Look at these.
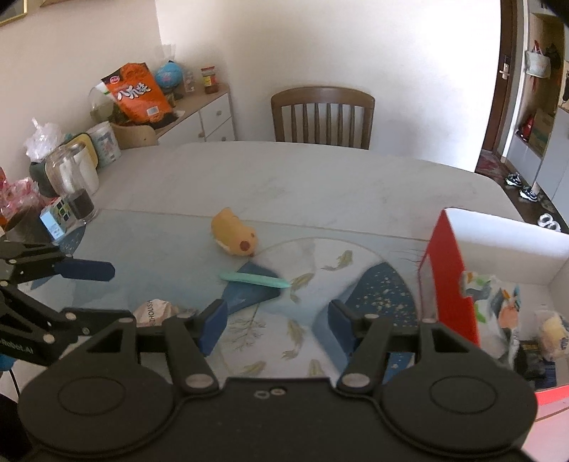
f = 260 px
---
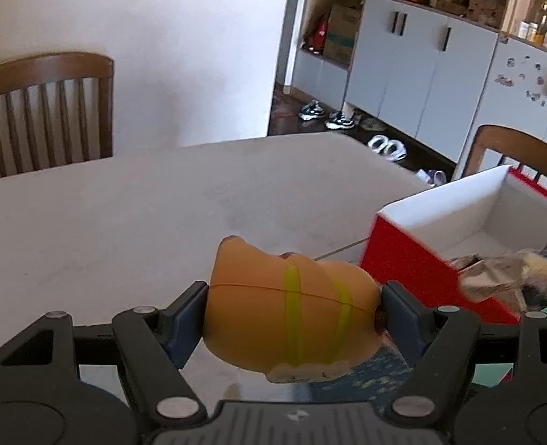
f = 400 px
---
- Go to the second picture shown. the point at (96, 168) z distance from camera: 52.7 centimeters
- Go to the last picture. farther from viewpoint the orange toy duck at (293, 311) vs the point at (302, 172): The point at (302, 172)
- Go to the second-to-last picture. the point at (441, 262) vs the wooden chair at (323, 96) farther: The wooden chair at (323, 96)
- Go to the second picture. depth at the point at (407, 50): 220.3 centimeters
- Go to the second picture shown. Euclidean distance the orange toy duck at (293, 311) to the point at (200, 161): 48.9 centimeters
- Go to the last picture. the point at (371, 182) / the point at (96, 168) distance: 41.1 centimeters
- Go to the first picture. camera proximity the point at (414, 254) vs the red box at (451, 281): The red box at (451, 281)
